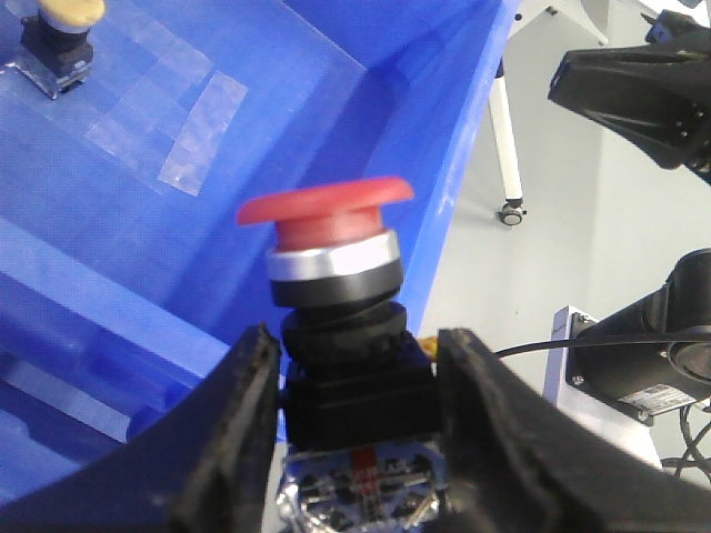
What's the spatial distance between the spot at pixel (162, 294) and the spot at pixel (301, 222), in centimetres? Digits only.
28.3
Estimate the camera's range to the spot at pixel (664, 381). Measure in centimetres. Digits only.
44.3
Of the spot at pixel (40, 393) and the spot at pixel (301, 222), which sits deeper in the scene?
spot at pixel (40, 393)
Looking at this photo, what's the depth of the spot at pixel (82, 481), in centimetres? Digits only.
6.3
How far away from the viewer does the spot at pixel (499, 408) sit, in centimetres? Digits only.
8.3
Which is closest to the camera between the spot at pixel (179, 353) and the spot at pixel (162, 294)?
spot at pixel (179, 353)
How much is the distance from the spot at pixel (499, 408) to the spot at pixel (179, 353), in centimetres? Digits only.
13.3
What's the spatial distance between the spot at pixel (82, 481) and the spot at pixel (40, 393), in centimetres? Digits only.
29.7
